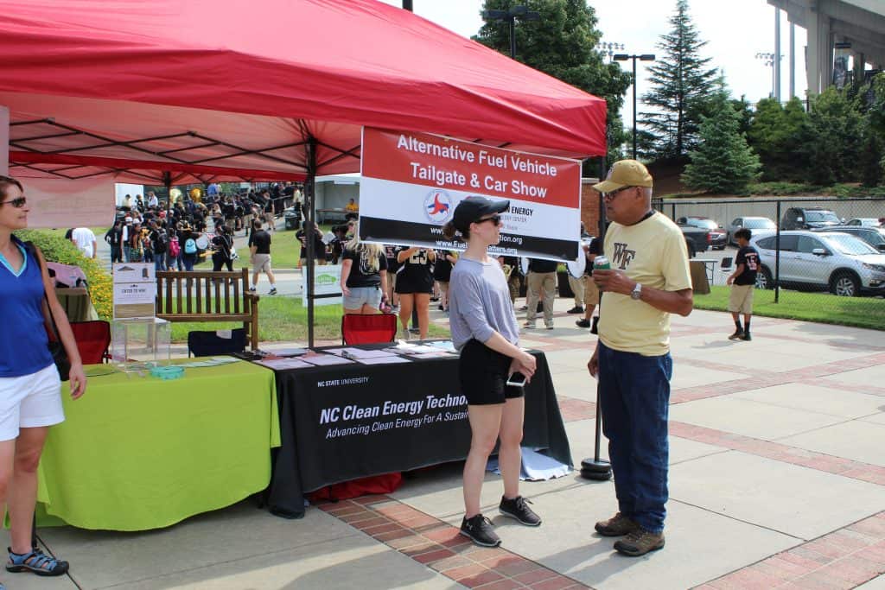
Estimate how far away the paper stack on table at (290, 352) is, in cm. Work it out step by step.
Edges: (268, 353), (306, 352)
Real size ~ 27.3 cm
Apparent size = sqrt((306 - 268)**2 + (353 - 352)**2) = 38 px
Focal length ~ 810 px
Depth = focal length * real size / apparent size = 810 * 27.3 / 38 = 581.9 cm
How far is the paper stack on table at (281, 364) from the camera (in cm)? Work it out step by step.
Edges: (256, 362), (314, 365)
Real size ~ 37.3 cm
Apparent size = sqrt((314 - 256)**2 + (365 - 362)**2) = 58 px
Depth = focal length * real size / apparent size = 810 * 37.3 / 58 = 520.9 cm
